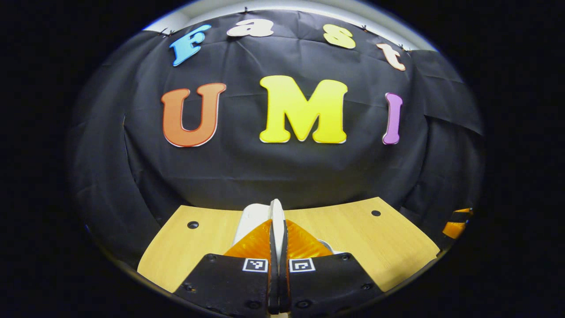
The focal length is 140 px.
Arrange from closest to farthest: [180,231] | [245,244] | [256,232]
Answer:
[245,244] < [256,232] < [180,231]

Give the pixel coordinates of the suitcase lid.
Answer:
[276, 216]

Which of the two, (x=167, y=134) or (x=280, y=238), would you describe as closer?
(x=280, y=238)

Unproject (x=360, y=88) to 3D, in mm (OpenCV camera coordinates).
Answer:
(353, -369, 470)

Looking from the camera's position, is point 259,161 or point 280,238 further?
point 259,161

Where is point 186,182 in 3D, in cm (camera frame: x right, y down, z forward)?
(-41.7, 10.2, 51.8)

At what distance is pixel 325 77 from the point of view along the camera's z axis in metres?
0.450

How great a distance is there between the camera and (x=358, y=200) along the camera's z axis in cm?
64.0

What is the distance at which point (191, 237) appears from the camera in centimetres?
37.8

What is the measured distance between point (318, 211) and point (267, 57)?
0.778 metres

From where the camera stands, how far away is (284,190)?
570 millimetres

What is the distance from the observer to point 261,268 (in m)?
0.054

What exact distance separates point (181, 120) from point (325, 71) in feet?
2.062

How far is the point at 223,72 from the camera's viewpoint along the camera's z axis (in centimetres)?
41.4

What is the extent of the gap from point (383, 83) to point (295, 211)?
851 mm

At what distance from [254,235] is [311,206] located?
566mm

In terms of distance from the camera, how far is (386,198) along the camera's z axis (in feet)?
2.163

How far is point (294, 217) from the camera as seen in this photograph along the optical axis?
21.68 inches
